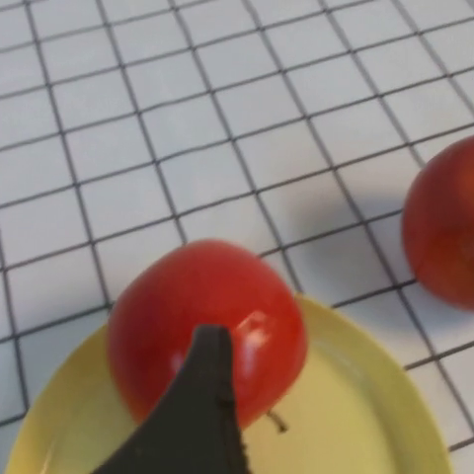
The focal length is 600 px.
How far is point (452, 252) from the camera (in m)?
0.264
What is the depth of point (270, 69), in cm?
39.8
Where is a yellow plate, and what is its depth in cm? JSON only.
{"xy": [356, 417], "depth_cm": 28.1}
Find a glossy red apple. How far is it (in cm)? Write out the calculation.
Pixel: (455, 207)
Endpoints: (454, 144), (454, 304)
Apparent span = 304 - 144 = 160 px
Actual span: about 7.3 cm
Distance = focal length * actual span / apparent span = 600 * 7.3 / 160 = 27.4 cm
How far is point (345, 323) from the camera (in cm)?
29.0
